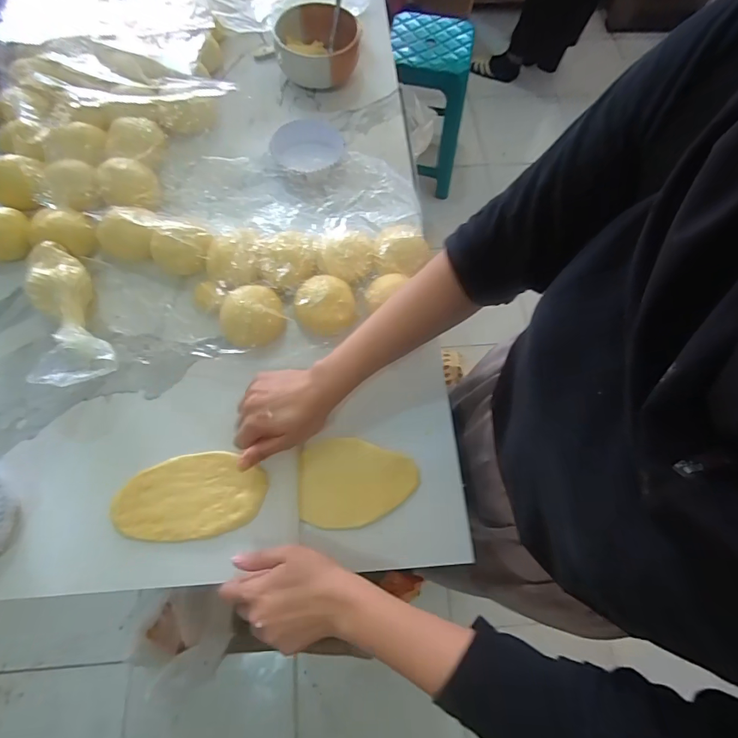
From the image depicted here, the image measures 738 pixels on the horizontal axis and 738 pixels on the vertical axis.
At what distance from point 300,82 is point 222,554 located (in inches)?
25.76

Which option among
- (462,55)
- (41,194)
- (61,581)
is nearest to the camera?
(61,581)

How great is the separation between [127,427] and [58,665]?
99.6 centimetres

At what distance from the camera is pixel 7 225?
48.3 centimetres

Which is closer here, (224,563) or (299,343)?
(224,563)

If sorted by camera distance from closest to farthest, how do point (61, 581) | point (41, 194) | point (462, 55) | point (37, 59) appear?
point (61, 581) < point (41, 194) < point (37, 59) < point (462, 55)

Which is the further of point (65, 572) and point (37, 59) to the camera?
point (37, 59)

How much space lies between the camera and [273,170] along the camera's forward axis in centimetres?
53.1

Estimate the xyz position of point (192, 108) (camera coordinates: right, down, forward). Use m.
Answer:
(-0.221, -0.326, 0.507)

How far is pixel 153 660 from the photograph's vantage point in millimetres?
1082

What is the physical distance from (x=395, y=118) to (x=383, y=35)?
21.1 centimetres

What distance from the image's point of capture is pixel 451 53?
4.069 feet

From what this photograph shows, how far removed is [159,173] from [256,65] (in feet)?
0.980

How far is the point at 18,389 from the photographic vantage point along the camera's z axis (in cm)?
45.5

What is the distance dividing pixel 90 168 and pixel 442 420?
21.27 inches

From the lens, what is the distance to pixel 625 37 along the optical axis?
1.831 metres

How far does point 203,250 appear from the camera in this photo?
1.578 ft

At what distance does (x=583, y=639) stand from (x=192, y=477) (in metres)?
0.376

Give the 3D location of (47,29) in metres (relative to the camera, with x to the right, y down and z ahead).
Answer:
(-0.463, -0.488, 0.571)

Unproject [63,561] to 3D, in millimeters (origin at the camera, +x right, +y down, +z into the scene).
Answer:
(-295, 185, 404)

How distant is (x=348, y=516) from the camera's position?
433 mm

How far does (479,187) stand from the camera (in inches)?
62.02

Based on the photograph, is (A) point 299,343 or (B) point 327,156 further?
(B) point 327,156
